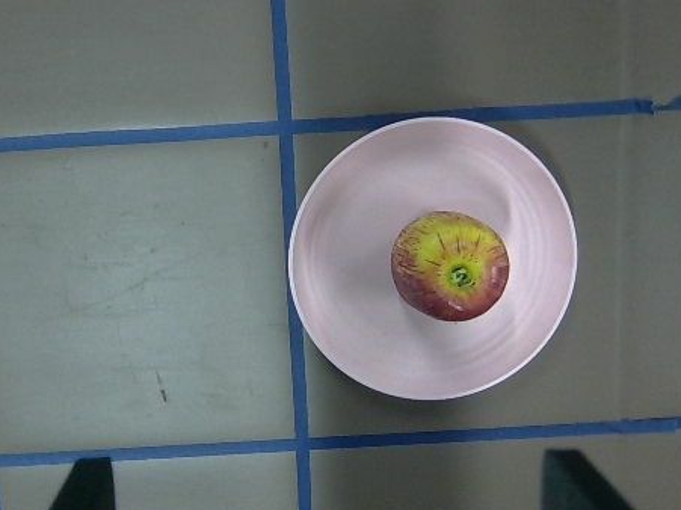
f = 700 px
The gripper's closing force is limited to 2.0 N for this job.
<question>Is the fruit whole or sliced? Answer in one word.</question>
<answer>Whole</answer>
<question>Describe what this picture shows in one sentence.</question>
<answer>A red and yellow apple sits on a pale pink plate, on a greyish surface marked with lines of blue tape.</answer>
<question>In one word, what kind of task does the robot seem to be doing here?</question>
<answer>Picking</answer>
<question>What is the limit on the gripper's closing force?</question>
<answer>The closing force is limited to 2.0 N.</answer>
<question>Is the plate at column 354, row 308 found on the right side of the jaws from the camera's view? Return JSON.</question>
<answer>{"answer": true}</answer>
